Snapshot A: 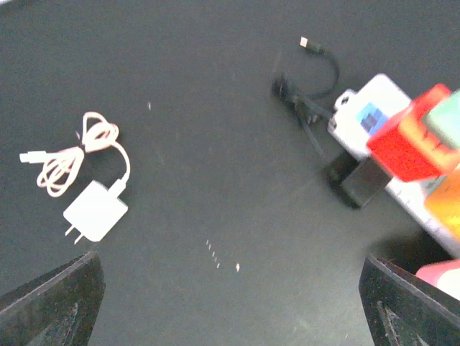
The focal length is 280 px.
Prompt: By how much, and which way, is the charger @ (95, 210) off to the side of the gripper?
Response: 13.4cm left

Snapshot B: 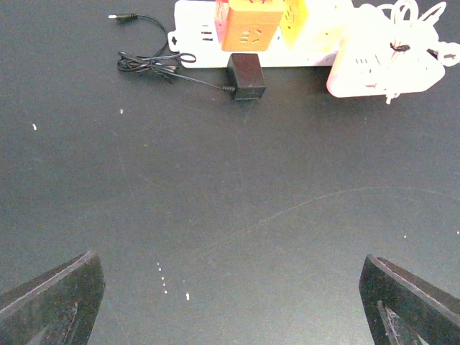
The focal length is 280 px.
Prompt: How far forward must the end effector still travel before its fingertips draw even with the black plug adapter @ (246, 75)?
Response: 26.9cm

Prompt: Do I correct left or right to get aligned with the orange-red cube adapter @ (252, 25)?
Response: right

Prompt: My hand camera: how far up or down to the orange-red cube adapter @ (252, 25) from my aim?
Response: 8.5cm up

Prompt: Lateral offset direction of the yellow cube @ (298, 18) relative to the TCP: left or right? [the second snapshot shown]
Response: right

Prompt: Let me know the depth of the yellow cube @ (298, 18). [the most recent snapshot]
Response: 31.4cm

